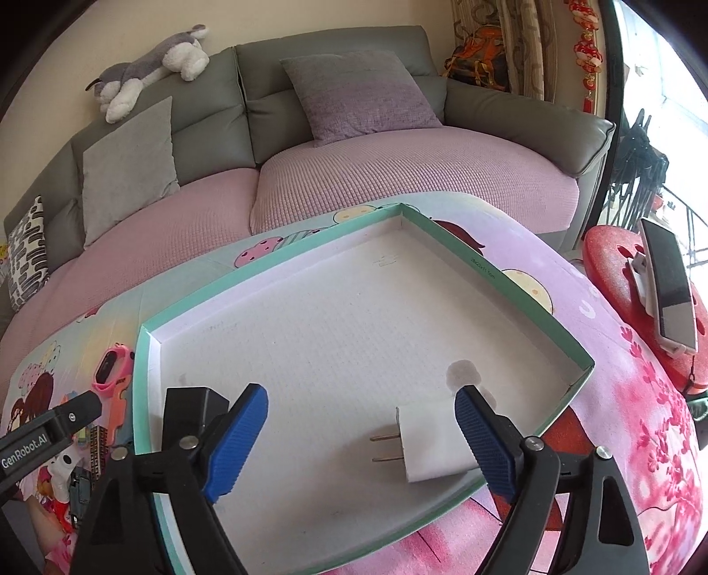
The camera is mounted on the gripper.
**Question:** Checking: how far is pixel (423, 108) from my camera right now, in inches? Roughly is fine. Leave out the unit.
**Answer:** 26

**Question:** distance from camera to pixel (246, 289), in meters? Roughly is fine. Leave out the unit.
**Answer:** 0.24

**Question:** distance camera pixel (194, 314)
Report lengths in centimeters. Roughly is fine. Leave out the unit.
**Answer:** 22

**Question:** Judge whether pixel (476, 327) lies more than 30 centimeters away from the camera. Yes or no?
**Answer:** No

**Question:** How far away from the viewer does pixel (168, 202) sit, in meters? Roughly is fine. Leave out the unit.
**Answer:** 0.54

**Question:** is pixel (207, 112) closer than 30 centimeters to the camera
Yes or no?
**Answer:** No

